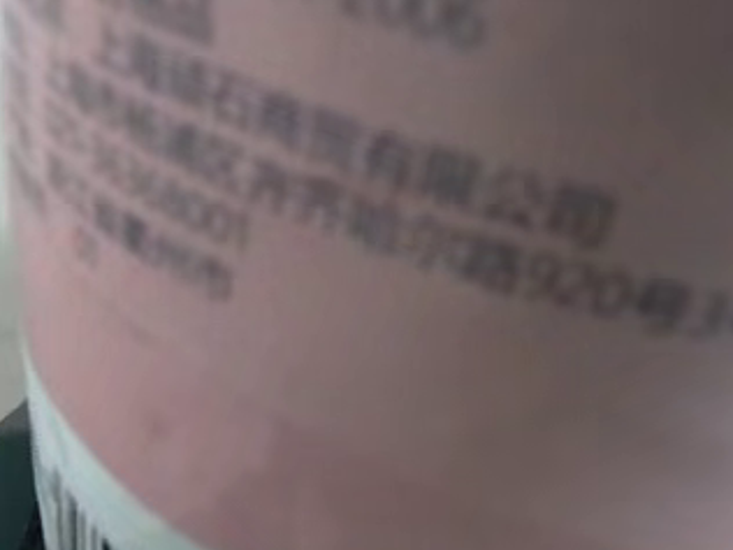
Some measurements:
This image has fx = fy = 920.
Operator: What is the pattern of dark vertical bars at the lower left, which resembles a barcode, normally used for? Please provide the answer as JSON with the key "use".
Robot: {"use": "identifying a product when it is scanned"}
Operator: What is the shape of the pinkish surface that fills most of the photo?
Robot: The surface is curved, like the side of a cylinder.
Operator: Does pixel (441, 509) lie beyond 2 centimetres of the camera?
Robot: yes
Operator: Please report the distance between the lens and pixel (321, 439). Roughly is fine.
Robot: It's about 5 centimetres away.
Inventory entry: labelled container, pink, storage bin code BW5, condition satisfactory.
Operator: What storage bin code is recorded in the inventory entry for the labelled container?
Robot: Storage bin code BW5.
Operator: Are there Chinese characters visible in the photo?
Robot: Yes, Chinese characters are visible in the photo.
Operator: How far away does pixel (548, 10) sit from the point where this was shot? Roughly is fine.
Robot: It's roughly 4 centimetres from the lens.
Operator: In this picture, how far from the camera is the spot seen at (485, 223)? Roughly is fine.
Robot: Approximately 4 centimetres.
